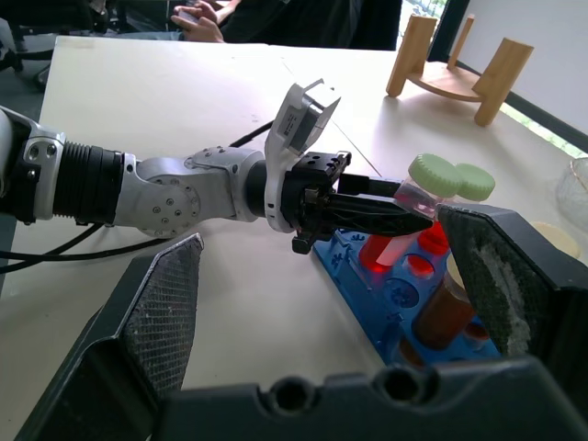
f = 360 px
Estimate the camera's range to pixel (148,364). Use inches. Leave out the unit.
2.7
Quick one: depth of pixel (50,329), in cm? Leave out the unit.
24.1
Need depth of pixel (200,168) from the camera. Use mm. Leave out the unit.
274
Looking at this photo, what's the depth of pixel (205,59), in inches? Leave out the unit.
25.3
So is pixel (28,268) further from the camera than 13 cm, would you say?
yes
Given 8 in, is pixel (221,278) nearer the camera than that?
no
